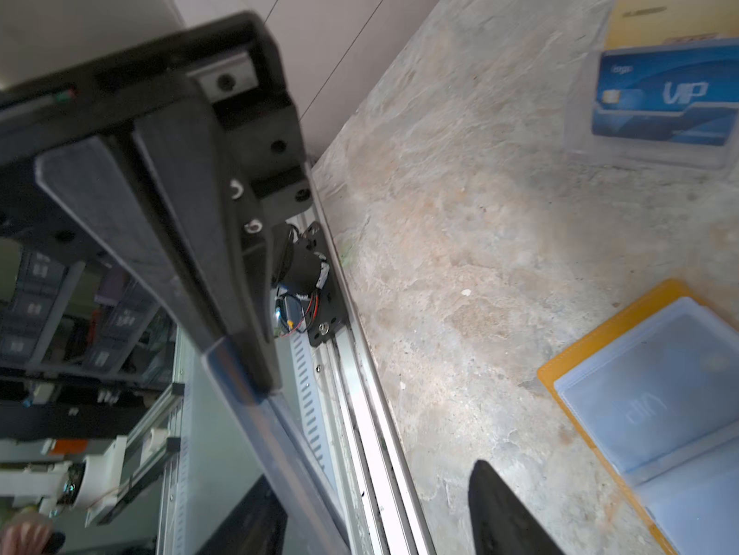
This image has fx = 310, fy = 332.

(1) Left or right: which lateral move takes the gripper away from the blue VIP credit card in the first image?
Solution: left
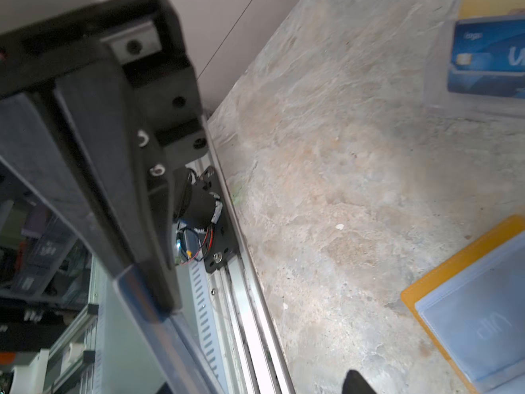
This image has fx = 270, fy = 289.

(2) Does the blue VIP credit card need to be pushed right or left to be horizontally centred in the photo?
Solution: left
